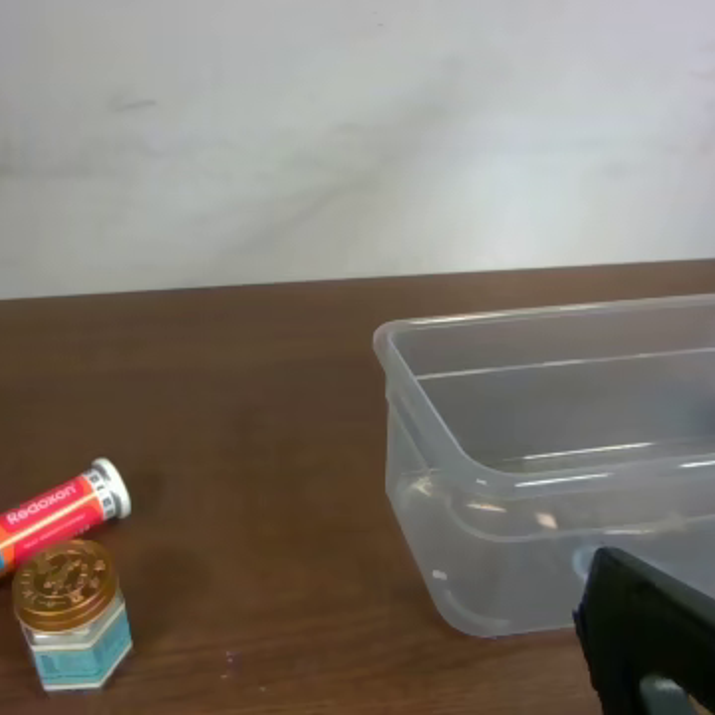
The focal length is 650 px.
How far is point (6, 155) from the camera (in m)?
0.546
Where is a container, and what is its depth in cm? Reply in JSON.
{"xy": [588, 418], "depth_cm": 37.5}
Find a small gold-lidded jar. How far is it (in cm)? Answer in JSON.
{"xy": [68, 602], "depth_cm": 24.3}
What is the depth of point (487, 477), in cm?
22.6
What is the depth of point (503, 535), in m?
0.235
